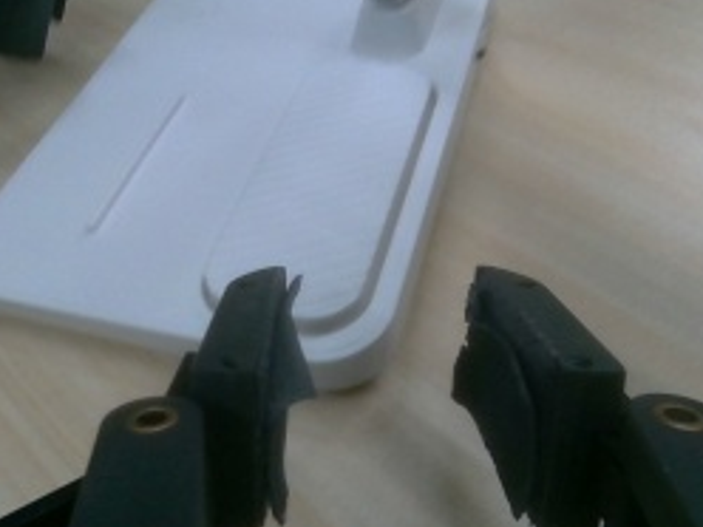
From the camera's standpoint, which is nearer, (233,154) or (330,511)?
(330,511)

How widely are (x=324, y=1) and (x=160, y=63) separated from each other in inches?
2.36

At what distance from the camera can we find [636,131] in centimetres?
18.0

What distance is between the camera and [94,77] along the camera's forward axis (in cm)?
20.0

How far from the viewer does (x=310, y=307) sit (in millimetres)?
128

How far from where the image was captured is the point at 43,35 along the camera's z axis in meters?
0.181

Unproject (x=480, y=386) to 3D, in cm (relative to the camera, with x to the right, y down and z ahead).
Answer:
(1.9, 1.9, 9.3)

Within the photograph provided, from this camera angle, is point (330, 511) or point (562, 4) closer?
point (330, 511)

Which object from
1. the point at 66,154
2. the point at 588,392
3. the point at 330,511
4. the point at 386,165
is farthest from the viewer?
the point at 66,154

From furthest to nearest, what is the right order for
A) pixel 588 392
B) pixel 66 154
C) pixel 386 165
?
pixel 66 154
pixel 386 165
pixel 588 392

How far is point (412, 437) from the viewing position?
0.433 ft

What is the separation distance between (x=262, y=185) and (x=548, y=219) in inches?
2.95

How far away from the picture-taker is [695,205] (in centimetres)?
16.3

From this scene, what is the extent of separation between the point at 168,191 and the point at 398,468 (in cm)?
9.2

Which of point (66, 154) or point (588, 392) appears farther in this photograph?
point (66, 154)

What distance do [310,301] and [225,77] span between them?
9.5cm

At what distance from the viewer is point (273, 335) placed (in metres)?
0.081

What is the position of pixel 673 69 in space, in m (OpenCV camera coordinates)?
(0.099, -0.060, 0.195)

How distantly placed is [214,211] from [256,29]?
8.3 centimetres

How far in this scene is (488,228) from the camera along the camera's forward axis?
164mm

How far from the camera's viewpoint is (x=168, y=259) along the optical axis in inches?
5.79

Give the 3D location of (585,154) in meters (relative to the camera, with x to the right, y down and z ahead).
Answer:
(0.066, -0.031, 0.177)

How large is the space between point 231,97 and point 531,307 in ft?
0.418
